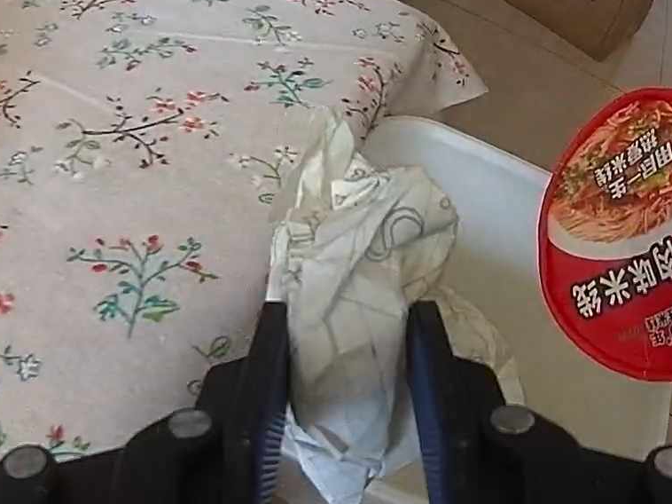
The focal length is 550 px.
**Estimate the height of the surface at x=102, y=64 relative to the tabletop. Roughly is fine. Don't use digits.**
Zero centimetres

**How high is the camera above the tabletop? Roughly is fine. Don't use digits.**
Seventeen centimetres

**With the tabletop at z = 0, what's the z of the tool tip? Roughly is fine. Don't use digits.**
Five centimetres

